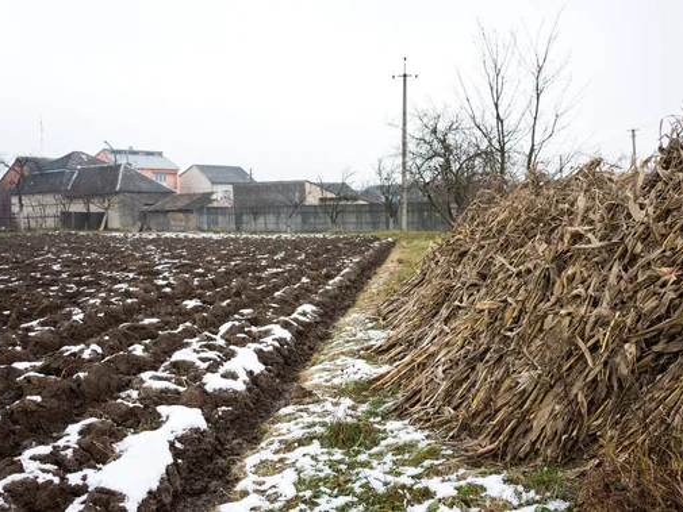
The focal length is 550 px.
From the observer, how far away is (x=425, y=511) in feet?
10.4

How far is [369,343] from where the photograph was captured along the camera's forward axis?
6.80m

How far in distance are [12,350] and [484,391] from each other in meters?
4.82

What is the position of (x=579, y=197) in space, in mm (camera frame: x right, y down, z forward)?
(2174, -531, 4958)

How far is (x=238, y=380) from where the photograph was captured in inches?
215

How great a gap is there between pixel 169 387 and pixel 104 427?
99 cm

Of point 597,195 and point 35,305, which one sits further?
point 35,305

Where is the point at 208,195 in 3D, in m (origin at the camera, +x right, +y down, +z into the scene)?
(-11.02, -5.06, 45.68)

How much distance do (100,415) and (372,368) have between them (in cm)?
271

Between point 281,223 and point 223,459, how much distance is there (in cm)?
3609

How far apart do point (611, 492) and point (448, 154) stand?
18.1 m

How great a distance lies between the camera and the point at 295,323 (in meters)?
7.86

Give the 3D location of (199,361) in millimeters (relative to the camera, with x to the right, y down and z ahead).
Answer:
(-1512, 1124, 5853)

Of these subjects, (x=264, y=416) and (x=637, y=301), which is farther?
(x=264, y=416)

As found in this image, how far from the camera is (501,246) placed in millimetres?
5906

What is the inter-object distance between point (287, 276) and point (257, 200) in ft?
133

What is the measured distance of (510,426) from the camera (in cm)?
366

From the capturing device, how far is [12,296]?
907cm

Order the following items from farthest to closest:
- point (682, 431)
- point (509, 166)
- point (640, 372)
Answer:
1. point (509, 166)
2. point (640, 372)
3. point (682, 431)

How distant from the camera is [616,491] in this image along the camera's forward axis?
268 cm

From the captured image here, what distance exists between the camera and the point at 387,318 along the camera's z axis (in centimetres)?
797

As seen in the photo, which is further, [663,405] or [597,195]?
[597,195]

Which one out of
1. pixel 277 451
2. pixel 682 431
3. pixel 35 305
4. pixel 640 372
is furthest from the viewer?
pixel 35 305
